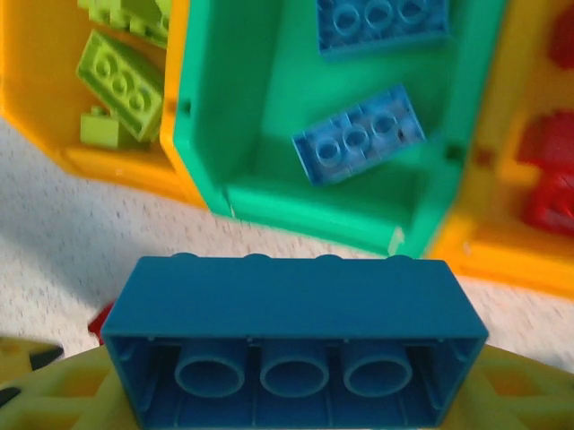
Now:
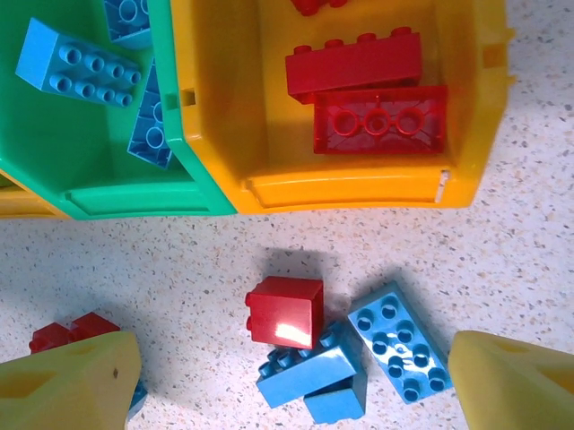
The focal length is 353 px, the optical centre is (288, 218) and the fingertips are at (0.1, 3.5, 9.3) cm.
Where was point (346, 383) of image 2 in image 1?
out of view
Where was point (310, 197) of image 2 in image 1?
[512, 273]
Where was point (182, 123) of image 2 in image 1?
[461, 179]
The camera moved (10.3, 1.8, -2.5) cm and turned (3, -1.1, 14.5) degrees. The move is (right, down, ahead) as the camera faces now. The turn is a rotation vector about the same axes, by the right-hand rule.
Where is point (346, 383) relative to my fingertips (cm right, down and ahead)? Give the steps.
Match in image 1: out of view, so can't triangulate
Estimated depth ≈ 20.3 cm
Right of the camera = (x - centre x) * depth / focal length = (346 - 288) * 20.3 / 353 = 3.3 cm
Down from the camera = (y - centre y) * depth / focal length = (383 - 218) * 20.3 / 353 = 9.5 cm
From the fingertips = (right, down, depth) - fingertips = (3.3, 9.5, 20.3) - (0.1, 3.5, 9.3) = (3.2, 6.0, 11.0) cm
Between the fingers? no
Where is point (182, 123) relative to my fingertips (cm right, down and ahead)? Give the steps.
Match in image 1: (461, 179)
Lens distortion: small
Without the rotation = (461, 179) rotated by (-3, 1.1, -14.5) degrees = (455, 154)
Parallax in x = 455 - 182 = 273 px
Pixels from centre = 455 - 288 = 167 px
Depth = (focal length * move right - pixels from centre * move ahead) / parallax = (353 * 10.3 - 167 * (-2.5)) / 273 = (3635.9 - (-417.5)) / 273 = 4053.4 / 273 = 14.8 cm
Right of the camera = (x - centre x) * depth / focal length = (182 - 288) * 14.8 / 353 = -4.4 cm
Down from the camera = (y - centre y) * depth / focal length = (123 - 218) * 14.8 / 353 = -4.0 cm
From the fingertips = (right, down, depth) - fingertips = (-4.4, -4.0, 14.8) - (0.1, 3.5, 9.3) = (-4.5, -7.5, 5.5) cm
Between the fingers? no
